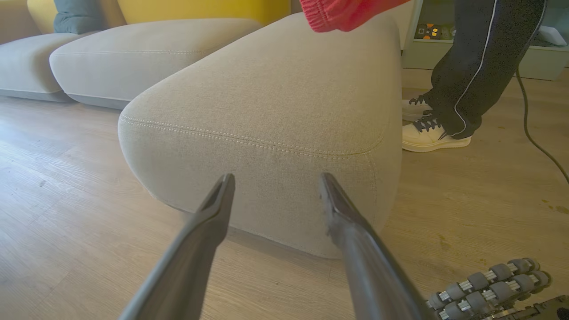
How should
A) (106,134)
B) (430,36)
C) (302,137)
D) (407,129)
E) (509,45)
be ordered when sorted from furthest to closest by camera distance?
(430,36), (106,134), (407,129), (509,45), (302,137)

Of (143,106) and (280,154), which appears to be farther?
(143,106)

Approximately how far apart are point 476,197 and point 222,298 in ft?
2.431

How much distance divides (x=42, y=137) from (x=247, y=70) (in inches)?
51.03

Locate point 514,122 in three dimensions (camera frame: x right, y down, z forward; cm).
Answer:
(98.4, -13.1, 87.8)

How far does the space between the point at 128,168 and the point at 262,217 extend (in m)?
0.727

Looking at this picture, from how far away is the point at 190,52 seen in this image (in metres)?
0.766

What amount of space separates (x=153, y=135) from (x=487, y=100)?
87.5 cm

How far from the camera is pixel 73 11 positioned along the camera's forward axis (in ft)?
4.222

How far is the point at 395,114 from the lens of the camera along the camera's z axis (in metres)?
0.377

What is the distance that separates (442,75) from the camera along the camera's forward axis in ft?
2.254

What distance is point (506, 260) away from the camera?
1.567 ft

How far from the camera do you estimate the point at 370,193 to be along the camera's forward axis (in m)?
0.312

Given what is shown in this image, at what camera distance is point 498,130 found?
0.847 metres

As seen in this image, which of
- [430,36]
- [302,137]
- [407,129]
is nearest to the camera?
[302,137]

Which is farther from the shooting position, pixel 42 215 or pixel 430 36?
pixel 430 36

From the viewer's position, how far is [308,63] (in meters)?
0.454

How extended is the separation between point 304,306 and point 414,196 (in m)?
0.447

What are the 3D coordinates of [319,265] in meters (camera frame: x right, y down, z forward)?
(0.087, 0.265, 0.513)

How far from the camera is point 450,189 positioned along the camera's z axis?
65.3cm

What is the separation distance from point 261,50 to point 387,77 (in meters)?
0.306

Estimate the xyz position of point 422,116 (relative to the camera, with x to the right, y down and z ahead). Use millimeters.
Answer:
(525, -139, 810)
